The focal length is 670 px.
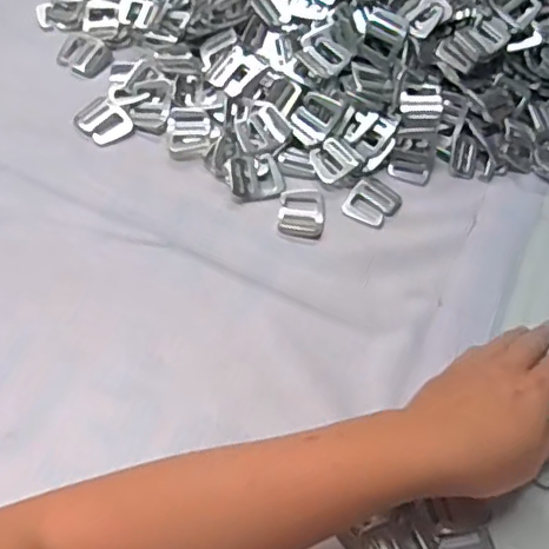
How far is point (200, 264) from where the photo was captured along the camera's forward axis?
50.1 centimetres

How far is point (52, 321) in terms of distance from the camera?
469 mm

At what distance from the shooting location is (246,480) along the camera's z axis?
1.060 ft

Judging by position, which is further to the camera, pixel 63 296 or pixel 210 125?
pixel 210 125

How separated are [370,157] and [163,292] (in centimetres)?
20.6

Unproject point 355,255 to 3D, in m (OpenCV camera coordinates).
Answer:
(0.062, -0.015, 0.517)

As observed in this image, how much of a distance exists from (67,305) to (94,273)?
29 mm

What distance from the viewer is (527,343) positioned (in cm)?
42.7

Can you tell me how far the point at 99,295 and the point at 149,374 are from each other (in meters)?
0.069

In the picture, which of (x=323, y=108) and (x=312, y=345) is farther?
(x=323, y=108)

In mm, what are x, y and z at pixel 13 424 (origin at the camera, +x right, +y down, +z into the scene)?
(-168, 96, 438)

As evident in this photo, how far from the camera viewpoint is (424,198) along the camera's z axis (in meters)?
0.550

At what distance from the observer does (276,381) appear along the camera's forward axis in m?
0.463

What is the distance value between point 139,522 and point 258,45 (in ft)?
1.381

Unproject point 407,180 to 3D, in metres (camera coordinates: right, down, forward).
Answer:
(0.111, -0.078, 0.556)

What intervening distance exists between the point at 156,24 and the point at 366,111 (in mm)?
210

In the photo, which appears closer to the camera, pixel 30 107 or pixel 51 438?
pixel 51 438

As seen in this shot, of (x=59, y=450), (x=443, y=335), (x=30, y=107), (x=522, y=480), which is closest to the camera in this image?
(x=522, y=480)

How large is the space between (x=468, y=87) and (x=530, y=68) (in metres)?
0.069

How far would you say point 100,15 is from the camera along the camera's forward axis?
61.1 centimetres

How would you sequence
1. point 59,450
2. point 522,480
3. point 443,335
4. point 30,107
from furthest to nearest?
point 30,107
point 443,335
point 59,450
point 522,480

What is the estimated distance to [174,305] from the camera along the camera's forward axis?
0.484 metres

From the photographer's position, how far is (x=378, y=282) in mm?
506
